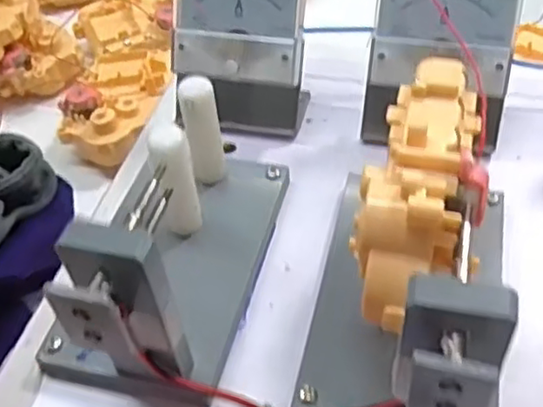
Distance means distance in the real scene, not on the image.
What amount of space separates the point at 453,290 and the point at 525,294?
0.112 m

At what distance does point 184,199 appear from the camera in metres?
0.267

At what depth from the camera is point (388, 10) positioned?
0.303m

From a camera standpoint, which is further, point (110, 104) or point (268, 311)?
point (110, 104)

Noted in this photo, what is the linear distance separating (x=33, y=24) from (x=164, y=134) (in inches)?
10.97

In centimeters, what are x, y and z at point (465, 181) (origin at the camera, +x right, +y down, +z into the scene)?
(5.9, -0.7, 19.7)

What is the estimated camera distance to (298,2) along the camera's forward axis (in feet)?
0.993

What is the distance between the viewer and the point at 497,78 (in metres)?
0.291

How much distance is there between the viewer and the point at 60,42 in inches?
18.56

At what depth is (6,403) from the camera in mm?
241

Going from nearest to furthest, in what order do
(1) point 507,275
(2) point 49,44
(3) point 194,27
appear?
(1) point 507,275, (3) point 194,27, (2) point 49,44

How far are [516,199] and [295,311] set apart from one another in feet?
0.380

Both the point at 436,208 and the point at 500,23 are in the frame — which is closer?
the point at 436,208

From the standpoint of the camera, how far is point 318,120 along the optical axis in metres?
0.343

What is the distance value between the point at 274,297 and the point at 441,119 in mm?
100

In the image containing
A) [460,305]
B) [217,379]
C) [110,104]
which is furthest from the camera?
[110,104]

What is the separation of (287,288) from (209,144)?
0.234 ft

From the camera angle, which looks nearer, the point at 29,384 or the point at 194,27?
the point at 29,384

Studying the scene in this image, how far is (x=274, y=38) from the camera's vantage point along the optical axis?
0.310 metres

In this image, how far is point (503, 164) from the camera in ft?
1.019

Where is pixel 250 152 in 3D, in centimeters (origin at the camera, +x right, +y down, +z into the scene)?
(-1.1, -2.6, 32.9)

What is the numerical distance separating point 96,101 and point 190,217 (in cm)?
17.9

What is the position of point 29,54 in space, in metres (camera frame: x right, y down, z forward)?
(-0.173, -0.107, 0.468)
